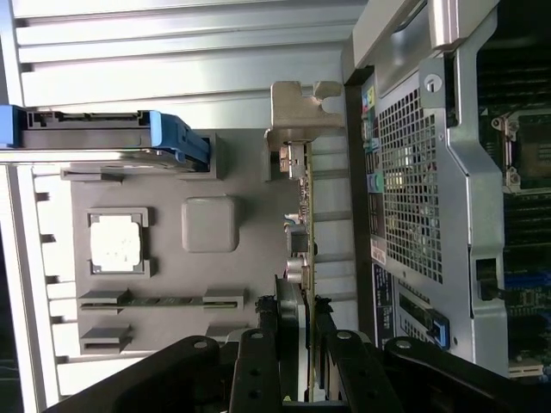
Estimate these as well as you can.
> Tell me the distance from the viewpoint to the point at (518,232).
It's about 306 mm away.
> Tell me the distance from the viewpoint to the point at (490,362).
It's about 159 mm away.
> Tell me the distance from the viewpoint to the point at (241,57).
It's about 313 mm away.
> Tell me the distance from the viewpoint to the point at (176,23).
It's about 311 mm away.
> Tell me the distance from the viewpoint to the point at (427,101).
It's about 166 mm away.
> Tell me the distance from the viewpoint to the point at (384,160).
It's about 259 mm away.
> Give the depth of the point at (140,150) relative to the camera.
The depth is 165 mm.
